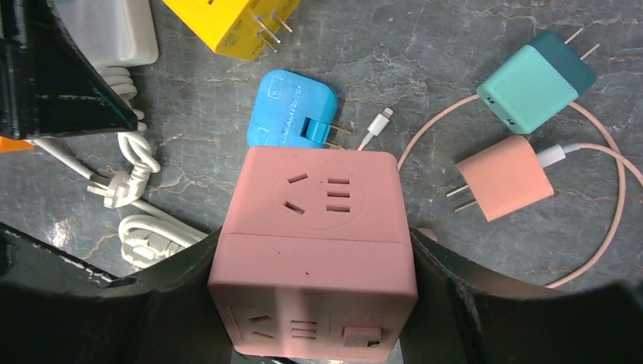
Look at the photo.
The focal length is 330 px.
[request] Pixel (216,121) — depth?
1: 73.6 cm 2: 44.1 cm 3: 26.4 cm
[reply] 3
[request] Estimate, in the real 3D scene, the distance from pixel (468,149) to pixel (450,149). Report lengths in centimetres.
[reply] 1.2 cm
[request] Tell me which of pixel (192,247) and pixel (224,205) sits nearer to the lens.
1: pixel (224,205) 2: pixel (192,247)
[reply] 2
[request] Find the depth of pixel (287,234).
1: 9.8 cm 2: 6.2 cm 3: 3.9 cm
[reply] 1
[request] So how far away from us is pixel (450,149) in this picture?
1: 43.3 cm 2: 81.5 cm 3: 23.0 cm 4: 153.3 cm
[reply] 3
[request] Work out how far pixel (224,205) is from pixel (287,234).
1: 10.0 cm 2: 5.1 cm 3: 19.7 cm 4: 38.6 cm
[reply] 3
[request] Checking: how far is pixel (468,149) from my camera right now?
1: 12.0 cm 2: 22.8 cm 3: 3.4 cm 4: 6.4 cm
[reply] 2
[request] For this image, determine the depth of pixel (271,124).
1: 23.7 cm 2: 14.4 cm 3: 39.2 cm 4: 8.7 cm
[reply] 1
